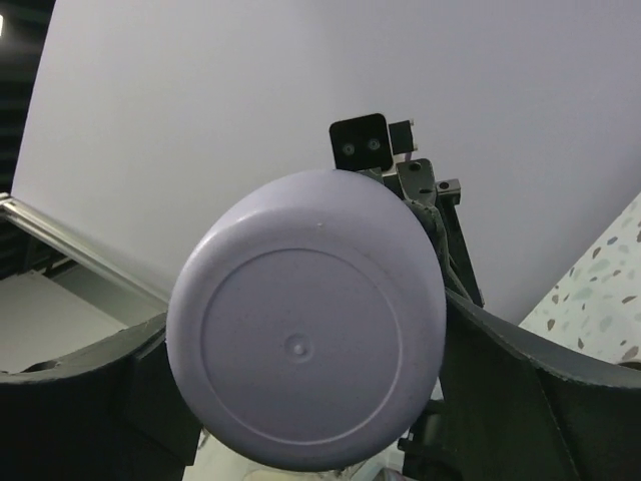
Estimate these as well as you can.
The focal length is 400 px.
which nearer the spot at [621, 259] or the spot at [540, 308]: the spot at [621, 259]
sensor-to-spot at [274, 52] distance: 599 mm
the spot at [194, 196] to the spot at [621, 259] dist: 660 mm
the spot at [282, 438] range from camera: 74 mm
